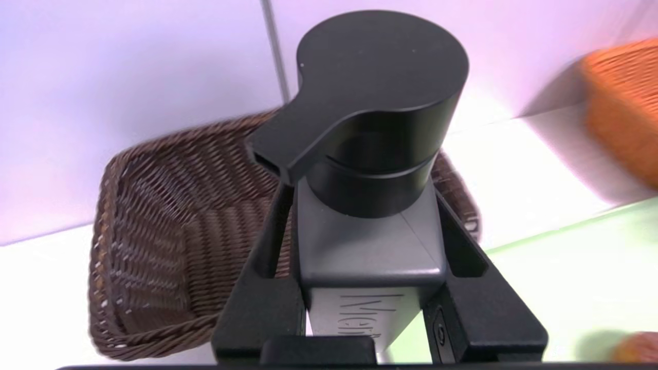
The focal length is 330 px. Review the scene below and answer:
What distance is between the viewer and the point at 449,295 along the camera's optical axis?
0.107 metres

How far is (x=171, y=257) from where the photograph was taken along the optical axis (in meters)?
0.333

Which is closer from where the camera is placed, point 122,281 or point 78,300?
point 122,281

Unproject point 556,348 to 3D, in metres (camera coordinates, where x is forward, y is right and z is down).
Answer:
(0.280, 0.195, 0.138)

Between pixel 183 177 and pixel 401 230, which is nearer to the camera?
pixel 401 230

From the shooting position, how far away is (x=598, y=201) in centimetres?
36.5

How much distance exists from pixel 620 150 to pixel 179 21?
0.491 metres

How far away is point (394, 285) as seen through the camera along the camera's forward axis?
0.357ft

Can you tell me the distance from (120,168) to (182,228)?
3.79 inches

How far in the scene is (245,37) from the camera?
11.28 inches

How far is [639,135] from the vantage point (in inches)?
14.00

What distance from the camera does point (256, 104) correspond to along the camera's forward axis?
0.339 m

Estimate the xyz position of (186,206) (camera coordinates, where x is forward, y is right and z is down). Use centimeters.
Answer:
(37.6, -16.1, 2.2)

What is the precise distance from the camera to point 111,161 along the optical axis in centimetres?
31.3

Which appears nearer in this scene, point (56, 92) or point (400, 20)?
point (400, 20)

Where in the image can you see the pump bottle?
[367, 154]

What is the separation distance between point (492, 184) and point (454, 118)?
9.8 cm

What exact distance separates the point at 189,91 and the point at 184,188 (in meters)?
0.109
